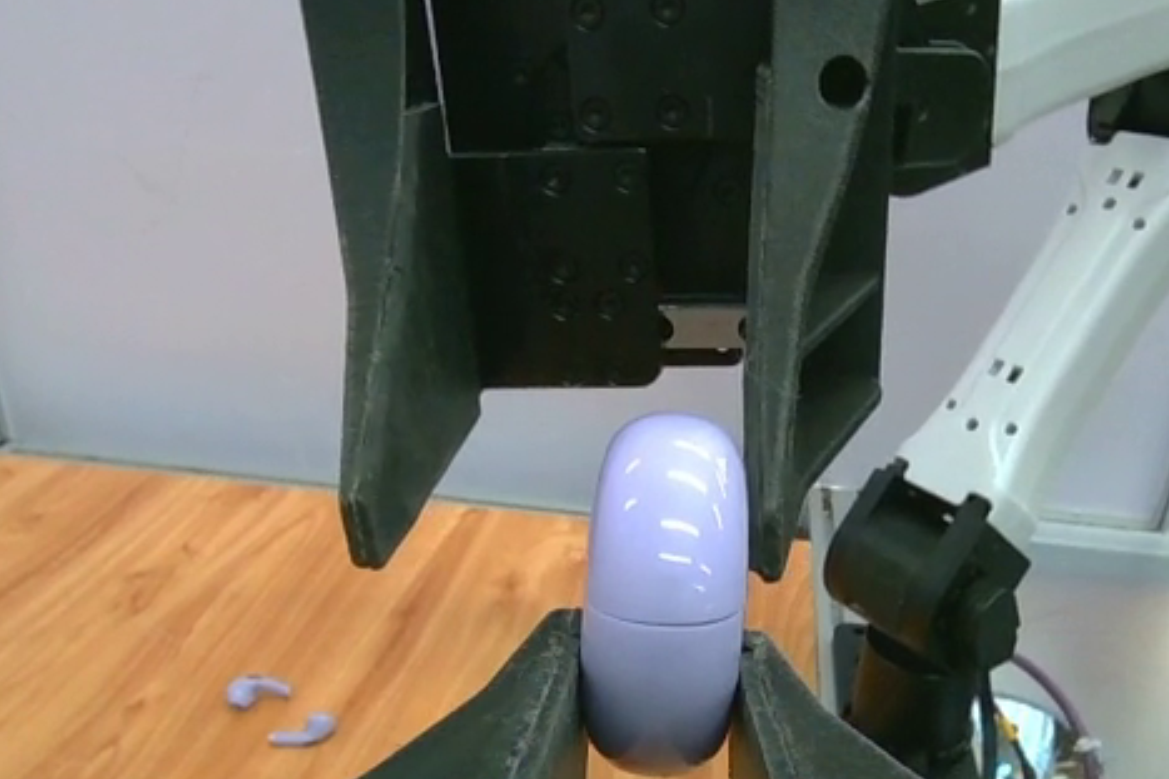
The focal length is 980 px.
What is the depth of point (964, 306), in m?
0.739
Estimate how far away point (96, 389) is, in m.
0.846
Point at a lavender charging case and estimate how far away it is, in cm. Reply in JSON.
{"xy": [667, 547], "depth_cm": 11.5}
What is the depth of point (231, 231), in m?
0.769
